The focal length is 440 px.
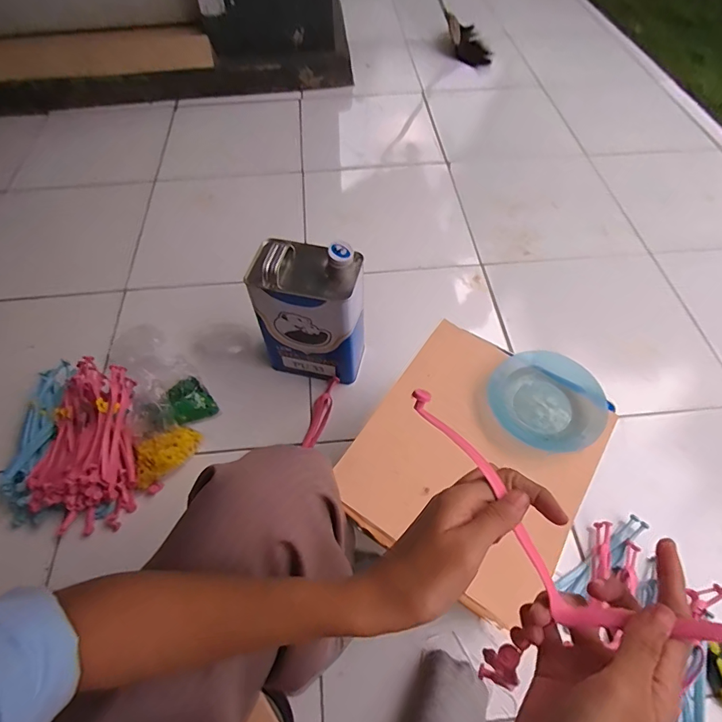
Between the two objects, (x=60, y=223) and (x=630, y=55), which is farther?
(x=630, y=55)

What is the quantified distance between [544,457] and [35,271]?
1.264 m

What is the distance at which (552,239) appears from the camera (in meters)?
1.006

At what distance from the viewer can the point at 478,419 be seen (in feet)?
1.759

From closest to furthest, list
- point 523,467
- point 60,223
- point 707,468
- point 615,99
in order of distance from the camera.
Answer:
point 523,467 < point 707,468 < point 60,223 < point 615,99

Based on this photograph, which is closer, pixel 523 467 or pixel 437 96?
pixel 523 467

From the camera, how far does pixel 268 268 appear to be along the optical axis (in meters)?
0.639

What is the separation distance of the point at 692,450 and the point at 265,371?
0.771 metres

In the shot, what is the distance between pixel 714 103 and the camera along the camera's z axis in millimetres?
1626

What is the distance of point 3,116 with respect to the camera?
1184mm

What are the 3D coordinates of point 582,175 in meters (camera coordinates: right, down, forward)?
(0.554, -0.463, 1.093)

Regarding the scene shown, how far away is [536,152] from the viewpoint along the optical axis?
1.144 meters

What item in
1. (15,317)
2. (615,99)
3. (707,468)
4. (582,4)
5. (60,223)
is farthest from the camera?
(582,4)

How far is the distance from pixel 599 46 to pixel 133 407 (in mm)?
1790

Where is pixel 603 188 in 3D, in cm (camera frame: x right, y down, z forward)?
(59.9, -42.4, 107.8)

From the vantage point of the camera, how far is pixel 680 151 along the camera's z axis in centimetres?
123.8

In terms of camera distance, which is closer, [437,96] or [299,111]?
[299,111]

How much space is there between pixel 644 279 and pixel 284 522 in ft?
3.195

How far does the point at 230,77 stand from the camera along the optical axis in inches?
50.60

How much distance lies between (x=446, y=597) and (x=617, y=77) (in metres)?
1.732

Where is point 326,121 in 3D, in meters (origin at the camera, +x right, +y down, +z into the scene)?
(-0.112, -0.785, 1.430)

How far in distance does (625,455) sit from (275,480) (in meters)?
0.682

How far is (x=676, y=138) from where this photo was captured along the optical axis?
125.2 cm
